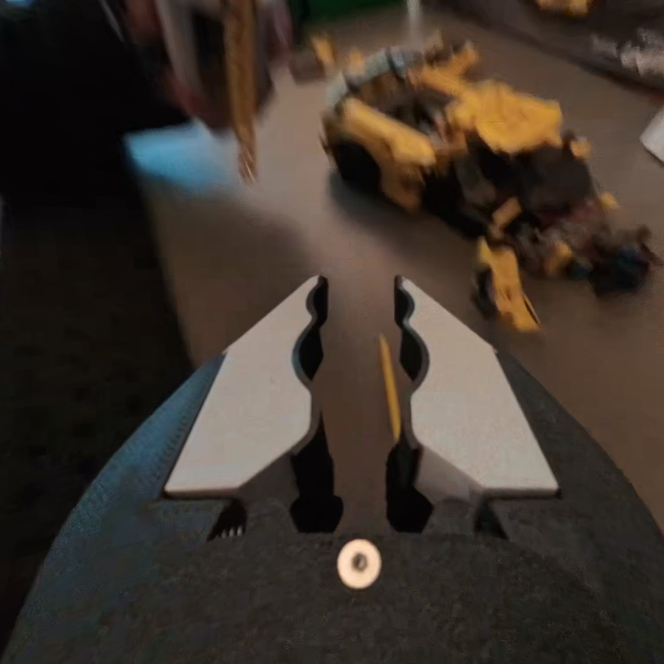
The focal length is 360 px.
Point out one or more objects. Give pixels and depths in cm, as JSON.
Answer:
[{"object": "part-built yellow brick car", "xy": [446, 151], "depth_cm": 23.0}, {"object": "beam", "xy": [240, 55], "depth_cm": 12.7}]

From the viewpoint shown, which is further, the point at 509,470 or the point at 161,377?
the point at 161,377

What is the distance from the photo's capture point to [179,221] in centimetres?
29.8

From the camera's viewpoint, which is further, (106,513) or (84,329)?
(84,329)

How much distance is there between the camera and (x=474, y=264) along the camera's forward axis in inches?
9.77

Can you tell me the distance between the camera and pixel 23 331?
0.23 metres

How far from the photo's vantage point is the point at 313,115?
1.195 feet

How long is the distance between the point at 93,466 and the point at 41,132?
0.846ft

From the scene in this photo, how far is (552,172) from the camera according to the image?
0.741ft

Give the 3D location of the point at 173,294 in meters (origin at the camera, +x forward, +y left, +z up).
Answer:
(0.259, 0.107, 0.027)

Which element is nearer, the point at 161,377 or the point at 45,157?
the point at 161,377

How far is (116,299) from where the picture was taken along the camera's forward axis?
0.770 feet

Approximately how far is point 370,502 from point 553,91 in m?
0.45

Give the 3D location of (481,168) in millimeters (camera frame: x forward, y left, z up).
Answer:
(257, -116, 126)

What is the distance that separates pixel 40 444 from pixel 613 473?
0.766ft

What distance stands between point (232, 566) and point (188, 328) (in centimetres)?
21.0

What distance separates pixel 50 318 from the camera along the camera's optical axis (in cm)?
23.0

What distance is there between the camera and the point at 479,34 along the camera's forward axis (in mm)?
435
